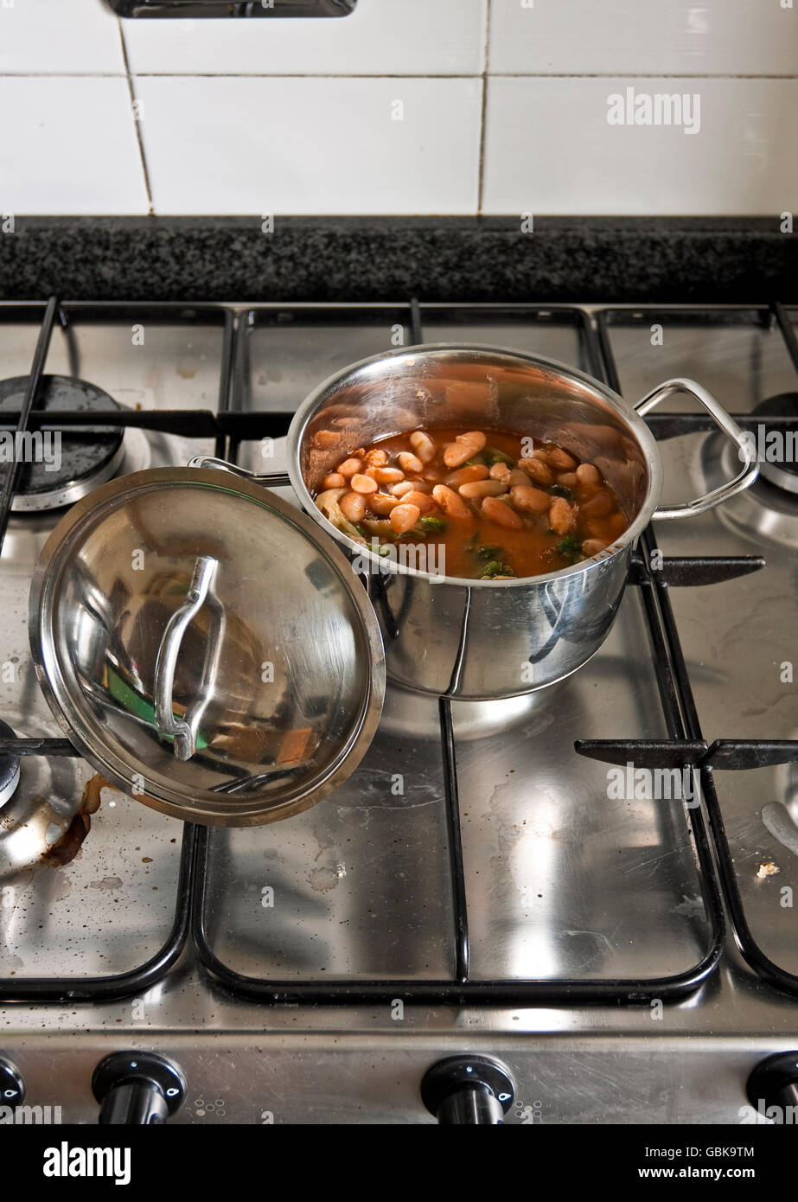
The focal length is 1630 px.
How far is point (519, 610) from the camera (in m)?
0.813
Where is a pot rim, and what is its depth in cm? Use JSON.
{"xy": [507, 361], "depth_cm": 96.0}
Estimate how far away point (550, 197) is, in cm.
110.6
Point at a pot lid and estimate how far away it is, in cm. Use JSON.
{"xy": [207, 646], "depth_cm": 82.5}
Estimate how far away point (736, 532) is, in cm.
99.9
